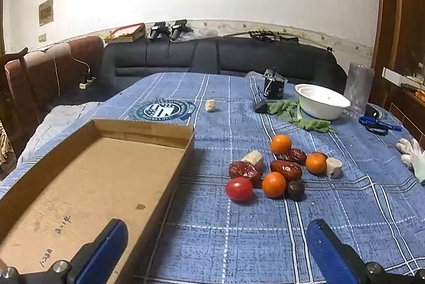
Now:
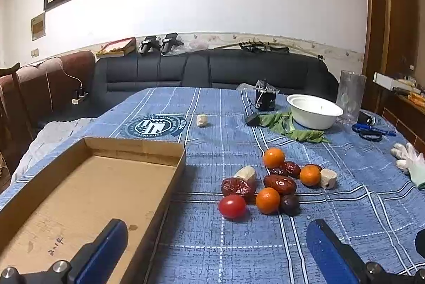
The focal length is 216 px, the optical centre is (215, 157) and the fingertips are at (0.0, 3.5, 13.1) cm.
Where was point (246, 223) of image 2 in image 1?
[252, 206]
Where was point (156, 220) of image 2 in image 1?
[164, 201]
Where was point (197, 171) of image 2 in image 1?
[205, 154]
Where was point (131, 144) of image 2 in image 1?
[140, 126]
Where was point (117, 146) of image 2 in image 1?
[126, 128]
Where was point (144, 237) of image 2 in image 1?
[151, 217]
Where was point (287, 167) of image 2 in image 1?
[294, 154]
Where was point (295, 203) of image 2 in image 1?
[300, 189]
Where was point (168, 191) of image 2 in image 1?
[176, 173]
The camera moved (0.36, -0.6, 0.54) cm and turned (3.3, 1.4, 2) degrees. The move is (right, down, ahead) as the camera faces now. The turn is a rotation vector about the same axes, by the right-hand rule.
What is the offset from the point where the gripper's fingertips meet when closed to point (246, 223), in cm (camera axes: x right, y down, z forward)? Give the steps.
Match in image 1: (252, 206)
Lens distortion: small
With the camera's turn undone = (252, 206) rotated by (-3.3, -1.4, -2) degrees = (249, 218)
Parallax in y = 218 - 223 = -5 px, too small to triangulate
Depth by eye ≈ 24.0 cm
Right of the camera ≈ 3.6 cm
Down from the camera ≈ 7.6 cm
From the fingertips = (right, down, depth) - fingertips = (3.6, 7.6, 24.0) - (0.0, 3.5, 13.1) = (3.6, 4.1, 10.9) cm
Between the fingers? no
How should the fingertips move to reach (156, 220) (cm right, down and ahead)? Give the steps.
Match in image 1: (164, 201)
Lens distortion: small
With the camera's turn undone = (164, 201) rotated by (-3.3, -1.4, -2) degrees = (159, 216)
Parallax in y = 216 - 220 = -4 px, too small to triangulate
Depth by eye ≈ 21.5 cm
Right of the camera ≈ -6.2 cm
Down from the camera ≈ 6.6 cm
From the fingertips = (right, down, depth) - fingertips = (-6.2, 6.6, 21.5) - (0.0, 3.5, 13.1) = (-6.2, 3.1, 8.4) cm
Between the fingers? no
